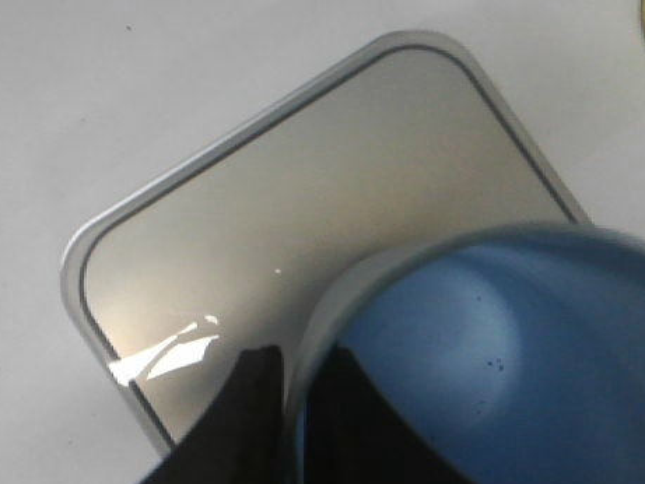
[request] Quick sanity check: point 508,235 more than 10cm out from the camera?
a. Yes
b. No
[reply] a
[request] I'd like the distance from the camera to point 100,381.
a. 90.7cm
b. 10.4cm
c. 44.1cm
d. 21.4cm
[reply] d
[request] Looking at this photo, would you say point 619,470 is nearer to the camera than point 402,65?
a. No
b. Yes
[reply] b
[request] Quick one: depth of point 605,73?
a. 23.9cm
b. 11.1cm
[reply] a
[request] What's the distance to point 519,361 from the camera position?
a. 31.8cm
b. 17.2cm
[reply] b
